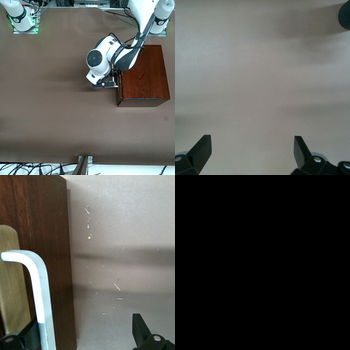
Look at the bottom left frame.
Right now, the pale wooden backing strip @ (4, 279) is 0.09m from the gripper tips.
